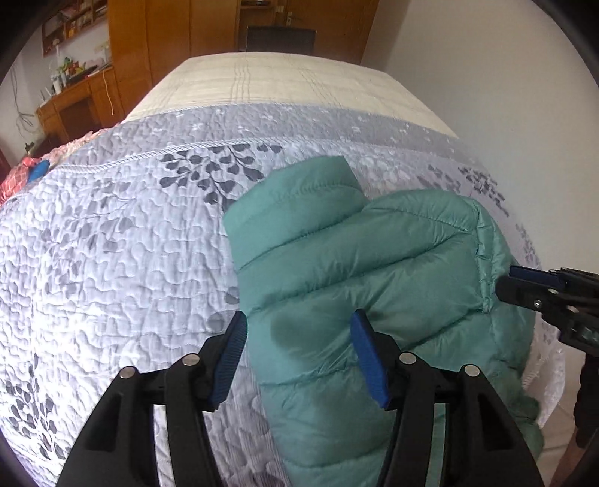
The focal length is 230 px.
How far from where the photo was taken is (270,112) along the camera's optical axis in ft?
1.197

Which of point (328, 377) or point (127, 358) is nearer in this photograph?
point (328, 377)

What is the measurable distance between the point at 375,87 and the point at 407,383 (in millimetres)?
848

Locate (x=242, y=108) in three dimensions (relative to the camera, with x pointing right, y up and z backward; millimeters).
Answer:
(-106, 268, -362)

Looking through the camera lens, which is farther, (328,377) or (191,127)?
(191,127)

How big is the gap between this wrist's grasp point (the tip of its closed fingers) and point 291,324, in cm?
0.9

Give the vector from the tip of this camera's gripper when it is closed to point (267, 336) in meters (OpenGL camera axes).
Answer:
(-0.019, -0.017, -0.002)

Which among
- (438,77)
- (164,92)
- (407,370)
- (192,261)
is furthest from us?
(438,77)

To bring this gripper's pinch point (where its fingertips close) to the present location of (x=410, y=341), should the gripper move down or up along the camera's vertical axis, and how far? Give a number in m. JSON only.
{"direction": "down", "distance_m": 0.026}

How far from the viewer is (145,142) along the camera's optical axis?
0.937 ft

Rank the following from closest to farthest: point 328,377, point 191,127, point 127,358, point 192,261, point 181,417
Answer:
point 181,417
point 328,377
point 127,358
point 192,261
point 191,127

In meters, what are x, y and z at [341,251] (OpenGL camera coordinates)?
(0.029, 0.000, -0.151)

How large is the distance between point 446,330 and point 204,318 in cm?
19.9

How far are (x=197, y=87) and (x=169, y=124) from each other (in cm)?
21.7

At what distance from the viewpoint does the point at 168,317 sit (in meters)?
0.175

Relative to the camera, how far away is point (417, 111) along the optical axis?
1.838ft

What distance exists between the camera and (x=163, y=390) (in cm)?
5.9

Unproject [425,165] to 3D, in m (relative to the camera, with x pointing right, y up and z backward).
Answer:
(0.234, 0.159, -0.357)

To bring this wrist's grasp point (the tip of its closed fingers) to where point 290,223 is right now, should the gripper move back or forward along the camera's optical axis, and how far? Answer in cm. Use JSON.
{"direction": "forward", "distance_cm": 3.8}

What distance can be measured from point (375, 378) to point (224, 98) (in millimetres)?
521

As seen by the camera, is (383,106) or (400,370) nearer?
(400,370)

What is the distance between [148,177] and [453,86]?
1552 millimetres

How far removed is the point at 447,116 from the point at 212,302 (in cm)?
151.4

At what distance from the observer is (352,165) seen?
31.2cm

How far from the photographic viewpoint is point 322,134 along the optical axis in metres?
0.345

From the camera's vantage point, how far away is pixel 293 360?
12.1 cm

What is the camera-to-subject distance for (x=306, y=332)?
128mm
